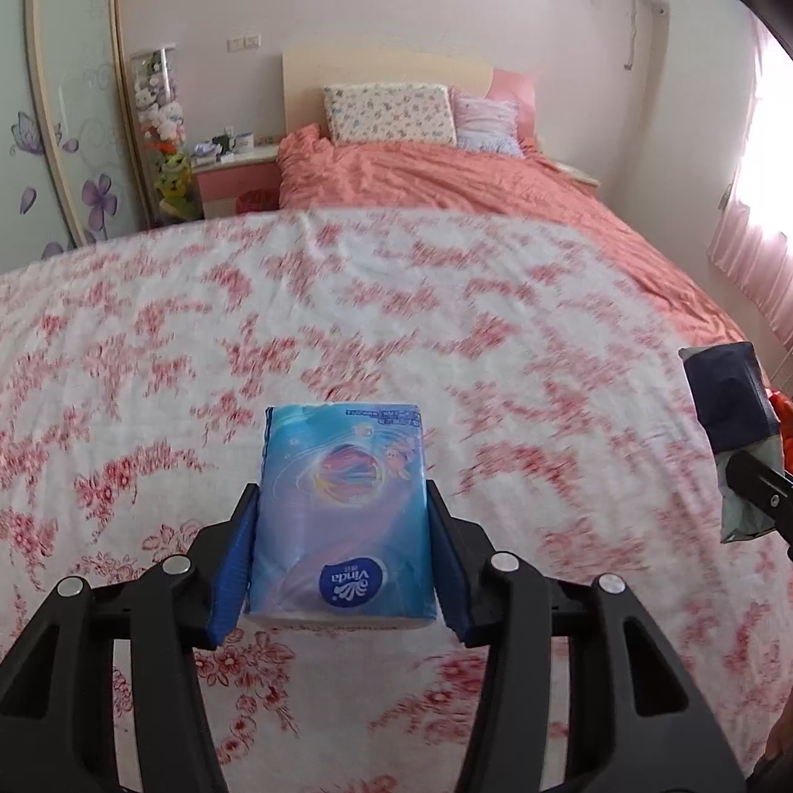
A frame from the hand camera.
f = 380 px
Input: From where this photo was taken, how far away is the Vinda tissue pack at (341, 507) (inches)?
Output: 4.1 in or so.
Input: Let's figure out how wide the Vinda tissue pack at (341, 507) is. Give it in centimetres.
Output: 4.9 cm, roughly.
